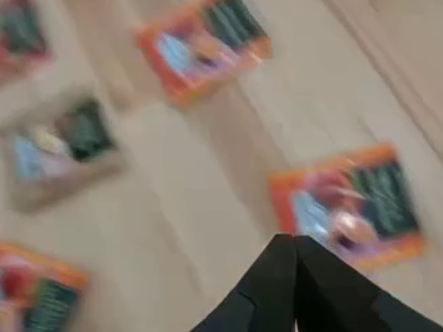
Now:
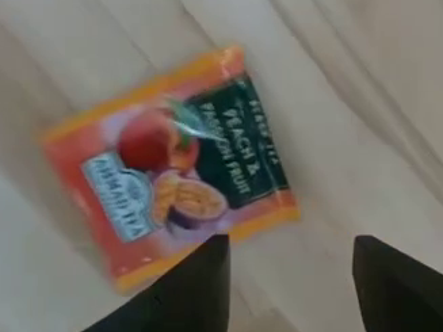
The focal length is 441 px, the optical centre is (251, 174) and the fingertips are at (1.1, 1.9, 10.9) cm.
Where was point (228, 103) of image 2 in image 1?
[382, 174]
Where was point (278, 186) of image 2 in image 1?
[412, 231]
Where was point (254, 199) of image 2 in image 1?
[395, 236]
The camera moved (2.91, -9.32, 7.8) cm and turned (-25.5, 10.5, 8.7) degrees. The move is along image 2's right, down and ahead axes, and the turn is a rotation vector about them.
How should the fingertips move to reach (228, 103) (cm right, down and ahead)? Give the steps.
Same point in image 1: (382, 174)
Lens distortion: small
With the camera's turn undone = (382, 174) rotated by (25.5, -10.5, -8.7) degrees = (289, -48)
Shift in y = -48 - 103 = -151 px
Pixels from centre = -48 - 174 = -222 px
Depth = (focal length × move down - pixels from centre × move ahead) / shift = (441 × (-9.32) - (-222) × 7.8) / (-151) = (-4110.12 - (-1731.6)) / (-151) = -2378.52 / (-151) = 15.8 cm
Right of the camera = (x - centre x) × depth / focal length = (228 - 251) × 15.8 / 441 = -0.8 cm
Down from the camera = (y - centre y) × depth / focal length = (103 - 174) × 15.8 / 441 = -2.5 cm
From the fingertips = (right, down, depth) - fingertips = (-0.8, -2.5, 15.8) - (1.1, 1.9, 10.9) = (-1.9, -4.4, 4.9) cm
Between the fingers? no
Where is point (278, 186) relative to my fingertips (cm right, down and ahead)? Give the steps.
Same point in image 1: (412, 231)
Lens distortion: small
With the camera's turn undone = (412, 231) rotated by (25.5, -10.5, -8.7) degrees = (322, 12)
Shift in y = 12 - 186 = -174 px
Pixels from centre = 12 - 174 = -162 px
Depth = (focal length × move down - pixels from centre × move ahead) / shift = (441 × (-9.32) - (-162) × 7.8) / (-174) = (-4110.12 - (-1263.6)) / (-174) = -2846.52 / (-174) = 16.4 cm
Right of the camera = (x - centre x) × depth / focal length = (278 - 251) × 16.4 / 441 = 1.0 cm
Down from the camera = (y - centre y) × depth / focal length = (186 - 174) × 16.4 / 441 = 0.4 cm
From the fingertips = (right, down, depth) - fingertips = (1.0, 0.4, 16.4) - (1.1, 1.9, 10.9) = (-0.1, -1.5, 5.5) cm
Between the fingers? no
